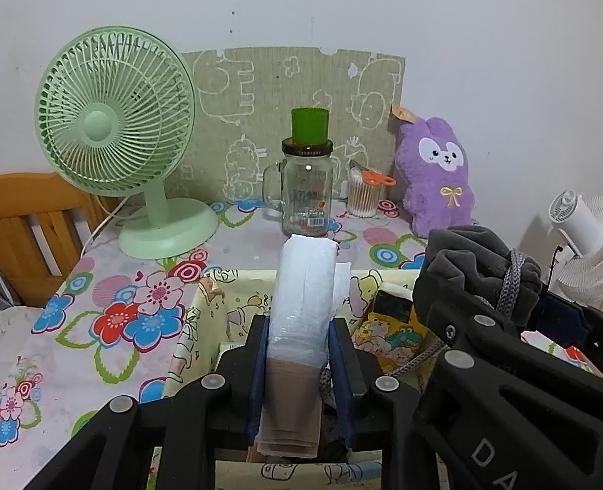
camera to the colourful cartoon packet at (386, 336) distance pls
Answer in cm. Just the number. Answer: 21.8
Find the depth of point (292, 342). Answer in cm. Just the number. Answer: 10.5
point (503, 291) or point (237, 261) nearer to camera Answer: point (503, 291)
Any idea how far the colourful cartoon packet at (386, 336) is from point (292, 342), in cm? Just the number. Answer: 13.6
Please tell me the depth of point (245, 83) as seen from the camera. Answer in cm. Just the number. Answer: 45.6
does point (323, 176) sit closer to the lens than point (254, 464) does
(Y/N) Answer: N.
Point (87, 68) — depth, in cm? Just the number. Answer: 22.1
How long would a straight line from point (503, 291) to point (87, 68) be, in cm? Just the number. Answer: 38.5
